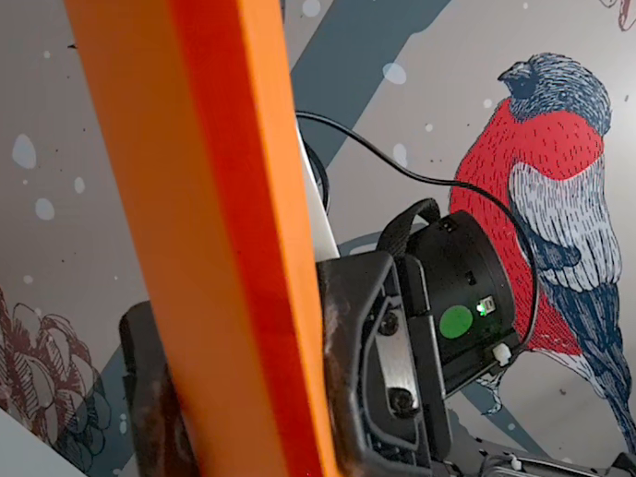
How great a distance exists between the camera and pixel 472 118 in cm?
66.3

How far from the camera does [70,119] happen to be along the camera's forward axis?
0.708 m

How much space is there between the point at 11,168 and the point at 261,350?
72.7cm

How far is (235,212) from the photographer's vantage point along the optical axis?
0.083 metres

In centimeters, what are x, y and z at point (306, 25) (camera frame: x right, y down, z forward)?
(-1.2, -20.0, 67.2)

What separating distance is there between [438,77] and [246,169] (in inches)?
24.09

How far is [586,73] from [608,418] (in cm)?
34.9

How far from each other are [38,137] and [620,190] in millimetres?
630

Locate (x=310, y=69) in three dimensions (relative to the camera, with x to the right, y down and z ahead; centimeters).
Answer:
(-0.8, -16.0, 67.8)

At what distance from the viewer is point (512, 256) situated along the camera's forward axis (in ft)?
2.218

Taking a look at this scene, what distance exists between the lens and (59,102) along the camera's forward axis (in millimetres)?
707

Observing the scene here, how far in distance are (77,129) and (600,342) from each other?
617 mm

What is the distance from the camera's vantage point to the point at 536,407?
2.276 feet

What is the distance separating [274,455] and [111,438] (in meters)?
0.737

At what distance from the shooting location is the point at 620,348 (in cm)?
67.4

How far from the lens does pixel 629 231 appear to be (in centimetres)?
65.9

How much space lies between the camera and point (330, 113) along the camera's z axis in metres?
0.680

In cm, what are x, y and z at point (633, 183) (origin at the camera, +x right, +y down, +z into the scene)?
(32.3, -5.0, 65.3)
